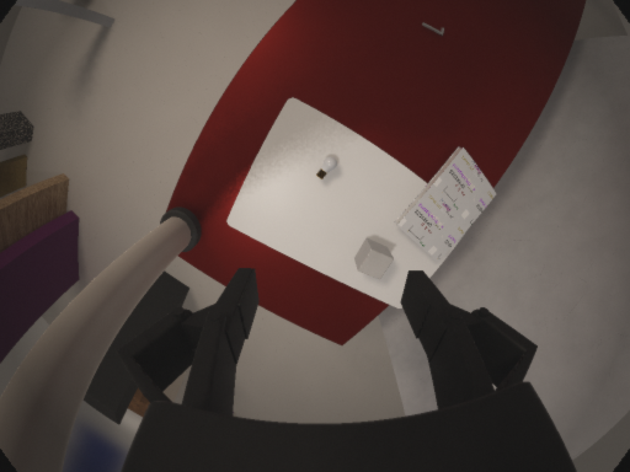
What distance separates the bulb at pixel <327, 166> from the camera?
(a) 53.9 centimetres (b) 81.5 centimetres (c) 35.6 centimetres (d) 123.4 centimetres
c
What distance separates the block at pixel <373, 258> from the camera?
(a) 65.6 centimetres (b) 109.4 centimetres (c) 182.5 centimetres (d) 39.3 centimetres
d
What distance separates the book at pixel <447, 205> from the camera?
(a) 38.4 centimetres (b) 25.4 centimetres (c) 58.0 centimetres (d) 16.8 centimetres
a
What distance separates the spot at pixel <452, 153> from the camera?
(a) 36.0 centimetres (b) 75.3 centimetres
a
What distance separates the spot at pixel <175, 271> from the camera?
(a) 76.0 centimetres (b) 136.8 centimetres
b
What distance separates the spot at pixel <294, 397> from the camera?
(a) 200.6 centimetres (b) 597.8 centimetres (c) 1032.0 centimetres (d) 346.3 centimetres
a
